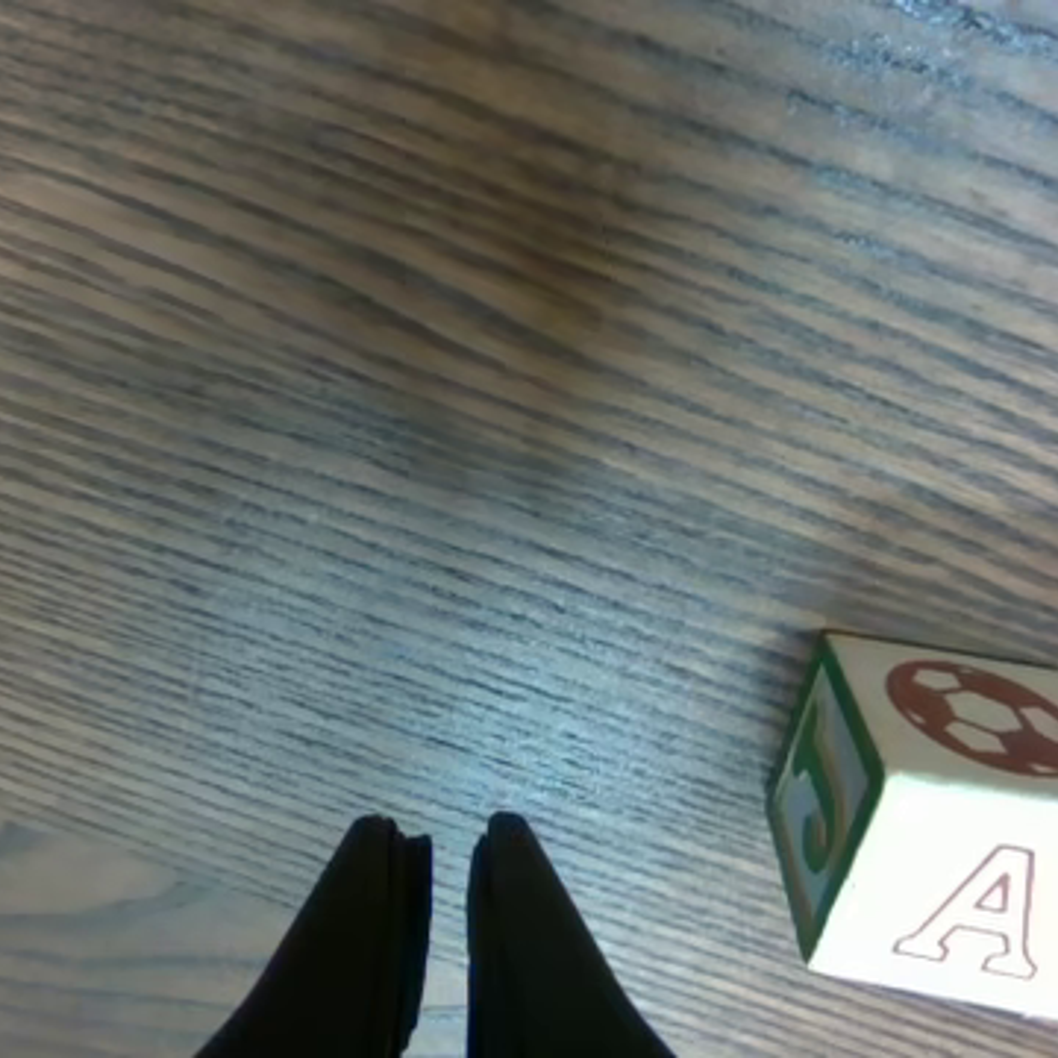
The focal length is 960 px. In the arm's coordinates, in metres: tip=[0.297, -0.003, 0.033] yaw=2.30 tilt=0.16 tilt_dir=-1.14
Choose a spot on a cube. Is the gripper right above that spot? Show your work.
Cube: at (977, 824)
Going straight down, the gripper lands at: (453, 657)
Error right in the picture ≈ 0.056 m
Error up in the picture ≈ 0.003 m
Picture right, in the arm's axes = (cos(yaw), sin(yaw)) = (cos(2.30), sin(2.30)) = (-0.666, 0.746)
Picture up, in the arm's axes = (-sin(yaw), cos(yaw)) = (-0.746, -0.666)
Move = error right × picture right + error up × picture up = 0.056 × (-0.666, 0.746) + 0.003 × (-0.746, -0.666) = (-0.040, 0.040) m
Target = tip + move = (0.297, -0.003) + (-0.040, 0.040) = (0.257, 0.037) m
Distance to move = √((-0.040)² + 0.040²) = 0.057 m
Lined up (within 0.02 m)? 0.057 ≥ 0.02, so no
